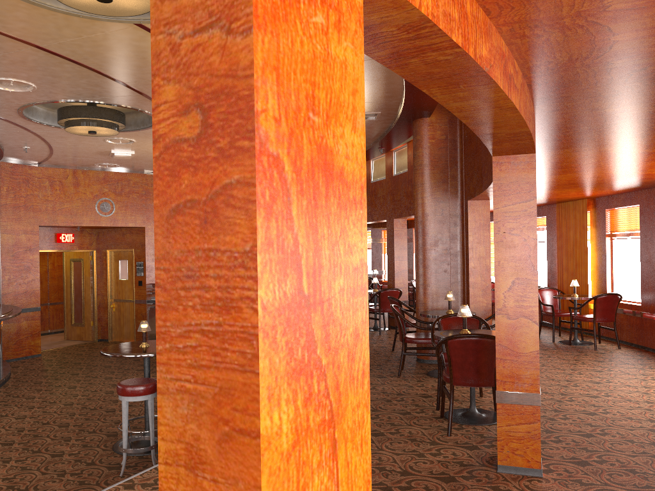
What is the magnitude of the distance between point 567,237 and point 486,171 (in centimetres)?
494

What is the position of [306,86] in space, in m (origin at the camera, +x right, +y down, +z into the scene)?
(-0.04, -0.30, 1.02)

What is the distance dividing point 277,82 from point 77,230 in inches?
477

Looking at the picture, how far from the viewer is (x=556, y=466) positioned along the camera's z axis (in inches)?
148

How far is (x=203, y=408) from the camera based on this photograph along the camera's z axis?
39.1 inches

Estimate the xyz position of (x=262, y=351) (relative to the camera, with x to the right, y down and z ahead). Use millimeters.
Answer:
(-105, 160, 920)

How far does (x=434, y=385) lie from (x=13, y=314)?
6210 mm

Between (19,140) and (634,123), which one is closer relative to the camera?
(634,123)

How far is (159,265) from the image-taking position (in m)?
1.06

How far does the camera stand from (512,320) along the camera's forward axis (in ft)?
12.0

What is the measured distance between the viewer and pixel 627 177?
6.50 m

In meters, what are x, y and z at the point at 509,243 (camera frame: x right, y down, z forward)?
(1.17, -0.07, 3.65)

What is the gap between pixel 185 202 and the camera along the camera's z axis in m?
1.02

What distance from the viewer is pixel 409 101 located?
6.49 metres

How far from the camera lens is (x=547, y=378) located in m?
6.34

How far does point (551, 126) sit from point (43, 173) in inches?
385

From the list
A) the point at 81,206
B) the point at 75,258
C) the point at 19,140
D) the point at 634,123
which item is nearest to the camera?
the point at 634,123

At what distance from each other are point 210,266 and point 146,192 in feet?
37.7

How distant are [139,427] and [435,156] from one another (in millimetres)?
4760

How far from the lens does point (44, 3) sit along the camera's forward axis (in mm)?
3931

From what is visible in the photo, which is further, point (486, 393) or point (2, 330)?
point (2, 330)

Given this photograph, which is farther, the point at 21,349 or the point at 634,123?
the point at 21,349

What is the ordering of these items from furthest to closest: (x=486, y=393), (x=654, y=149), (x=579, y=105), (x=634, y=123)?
(x=486, y=393), (x=654, y=149), (x=634, y=123), (x=579, y=105)
